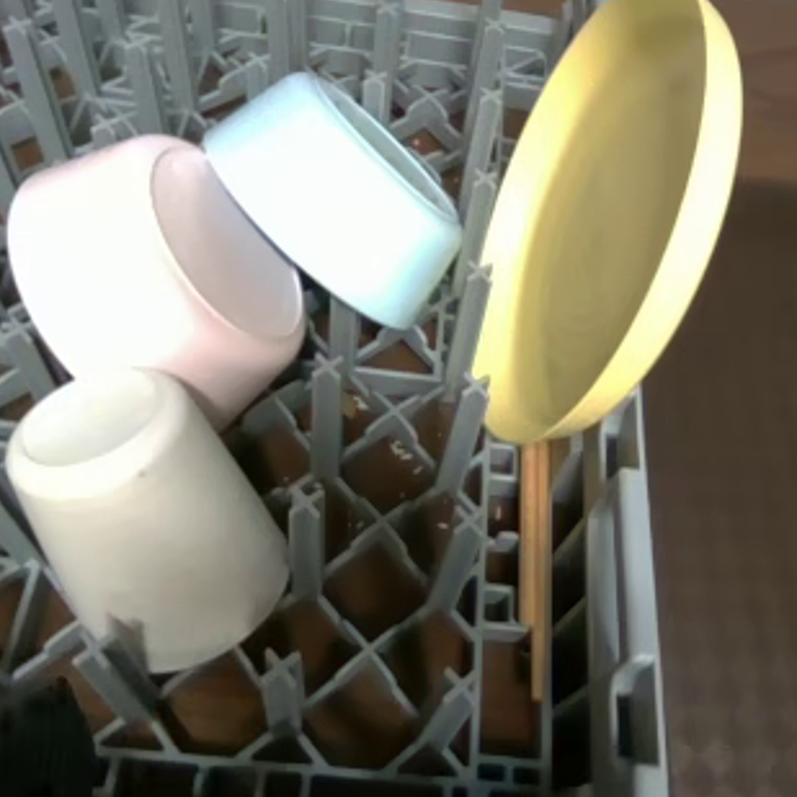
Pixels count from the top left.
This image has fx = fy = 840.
If the camera swivels sideways, in which direction, right or left, does the pale pink-white bowl at (158, 285) get centred before it is lost? -> left
After a horizontal flip of this frame, like a selfie preview, where would the pale pink-white bowl at (158, 285) appear: right or left? -> right
